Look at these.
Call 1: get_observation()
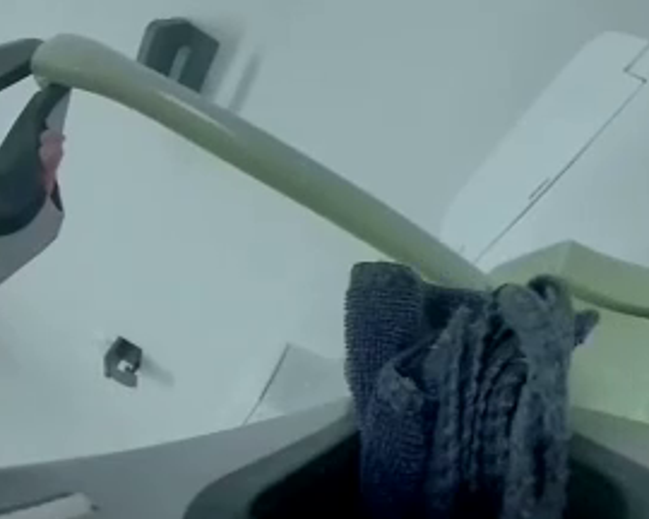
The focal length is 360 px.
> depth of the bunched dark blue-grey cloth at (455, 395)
7.5 cm
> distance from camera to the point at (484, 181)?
48.6 cm
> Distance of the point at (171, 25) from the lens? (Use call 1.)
58.3 cm
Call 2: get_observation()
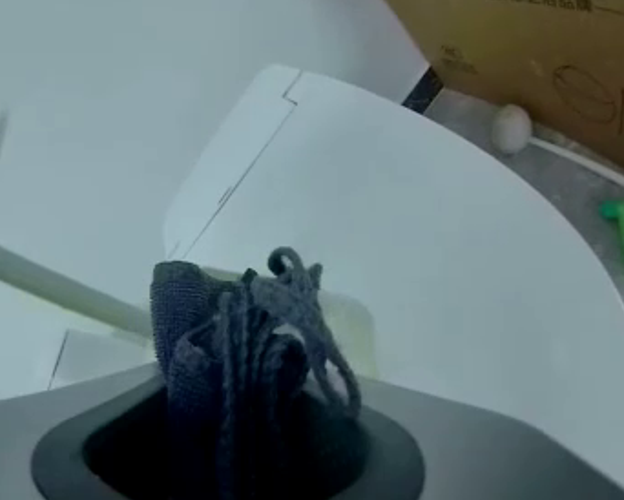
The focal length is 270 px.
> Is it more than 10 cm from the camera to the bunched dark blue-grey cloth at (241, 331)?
no
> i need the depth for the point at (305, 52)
54.2 cm
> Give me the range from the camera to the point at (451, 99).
73.3 cm
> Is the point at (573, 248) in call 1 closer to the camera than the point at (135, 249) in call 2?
yes
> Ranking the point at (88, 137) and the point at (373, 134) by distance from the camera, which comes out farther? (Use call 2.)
the point at (88, 137)
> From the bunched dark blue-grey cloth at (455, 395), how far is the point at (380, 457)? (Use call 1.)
2.3 cm
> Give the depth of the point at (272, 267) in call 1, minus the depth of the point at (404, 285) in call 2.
73.6 cm
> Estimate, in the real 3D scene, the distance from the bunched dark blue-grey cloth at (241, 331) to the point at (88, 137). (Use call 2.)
63.7 cm
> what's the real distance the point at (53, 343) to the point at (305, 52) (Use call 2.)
100.8 cm
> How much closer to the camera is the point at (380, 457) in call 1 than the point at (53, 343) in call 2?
45.2 cm
